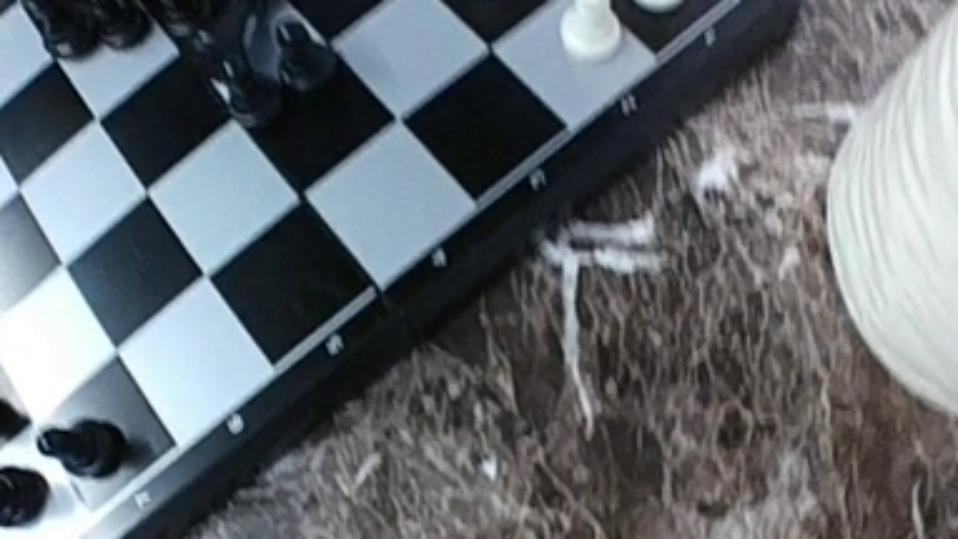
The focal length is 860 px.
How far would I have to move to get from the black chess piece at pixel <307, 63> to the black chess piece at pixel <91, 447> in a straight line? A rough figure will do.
Approximately 12 cm.
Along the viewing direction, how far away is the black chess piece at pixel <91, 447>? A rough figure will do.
Approximately 21 cm.
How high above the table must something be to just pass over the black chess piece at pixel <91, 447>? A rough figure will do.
Approximately 3 cm.
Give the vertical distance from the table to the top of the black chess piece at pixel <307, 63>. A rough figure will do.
Approximately 3 cm.
